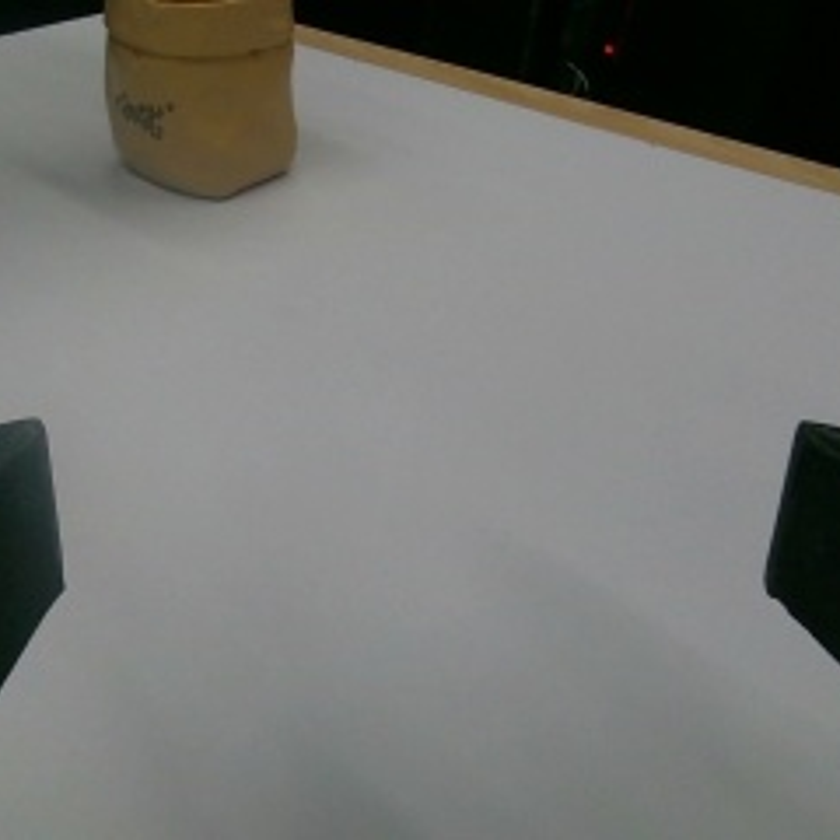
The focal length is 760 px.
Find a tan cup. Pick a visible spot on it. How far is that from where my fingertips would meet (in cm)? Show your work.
Where the fingertips would meet: pixel (405, 464), depth ≈ 11.2 cm
Tan cup: pixel (201, 106), depth ≈ 29.7 cm
Forward = object depth − fingertip depth = 29.7 − 11.2 = 18.5 cm
Right of the fingertips ≈ -6.5 cm
Down from the fingertips ≈ -12.9 cm
Distance = √(forward² + right² + down²) = √(18.5² + (-6.5)² + (-12.9)²) = 23.5 cm
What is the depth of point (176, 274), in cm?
27.6
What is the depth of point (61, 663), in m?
0.159
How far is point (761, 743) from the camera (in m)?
0.149
